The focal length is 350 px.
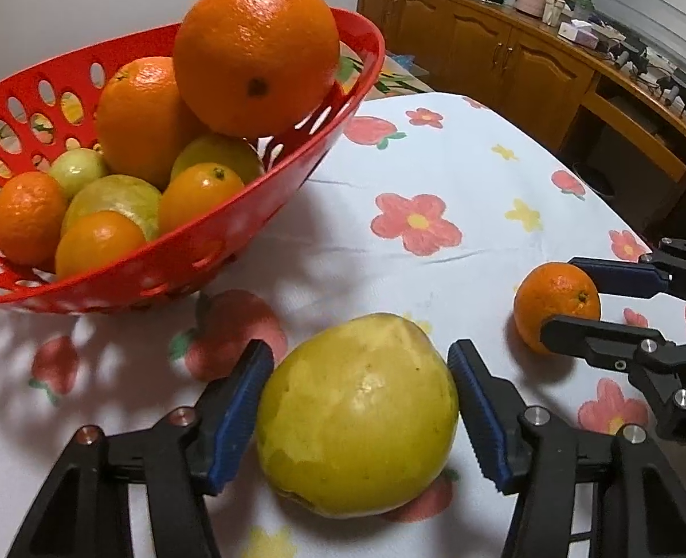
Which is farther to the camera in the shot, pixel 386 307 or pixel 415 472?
pixel 386 307

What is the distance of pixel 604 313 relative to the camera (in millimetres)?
175

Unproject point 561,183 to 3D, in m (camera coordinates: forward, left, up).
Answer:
(0.248, -0.184, 0.078)

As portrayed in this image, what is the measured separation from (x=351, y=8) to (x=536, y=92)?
137.9 centimetres

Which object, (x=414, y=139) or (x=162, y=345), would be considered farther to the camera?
(x=414, y=139)

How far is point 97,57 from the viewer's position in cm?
16.7

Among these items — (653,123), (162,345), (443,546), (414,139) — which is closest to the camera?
(443,546)

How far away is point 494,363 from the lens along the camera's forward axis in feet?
0.506

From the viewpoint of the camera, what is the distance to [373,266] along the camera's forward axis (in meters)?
0.182

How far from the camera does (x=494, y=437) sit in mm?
71

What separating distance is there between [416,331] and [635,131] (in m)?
1.233

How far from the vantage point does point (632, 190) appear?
1096mm

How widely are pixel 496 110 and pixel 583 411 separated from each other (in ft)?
4.824

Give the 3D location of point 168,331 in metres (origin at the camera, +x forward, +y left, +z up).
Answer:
(0.150, 0.082, -0.025)

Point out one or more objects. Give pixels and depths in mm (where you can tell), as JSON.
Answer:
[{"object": "wooden cabinet", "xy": [510, 58], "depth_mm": 1072}, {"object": "large yellow-green fruit", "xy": [358, 416], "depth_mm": 81}, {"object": "red perforated basket", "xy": [229, 230]}, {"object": "big orange", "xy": [256, 55], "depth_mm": 100}]

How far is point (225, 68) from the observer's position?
10.1cm

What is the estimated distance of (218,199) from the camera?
0.115m

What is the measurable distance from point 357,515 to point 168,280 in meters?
0.087
